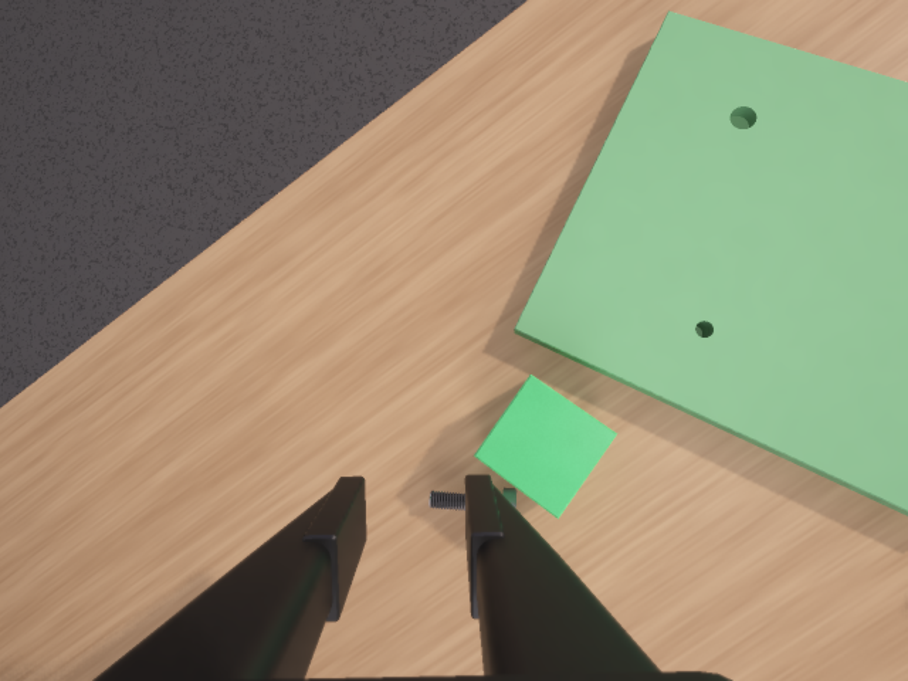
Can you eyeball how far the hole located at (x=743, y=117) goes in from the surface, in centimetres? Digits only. 0.7
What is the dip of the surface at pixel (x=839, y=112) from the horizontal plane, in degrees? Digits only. 0
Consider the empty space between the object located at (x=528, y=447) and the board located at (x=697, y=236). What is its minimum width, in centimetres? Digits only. 1.6
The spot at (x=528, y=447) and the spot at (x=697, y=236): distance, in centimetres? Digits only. 11.7
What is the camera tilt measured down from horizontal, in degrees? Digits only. 79
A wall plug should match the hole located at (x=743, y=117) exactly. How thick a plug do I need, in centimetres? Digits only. 1.1
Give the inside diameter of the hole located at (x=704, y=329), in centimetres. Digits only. 0.7
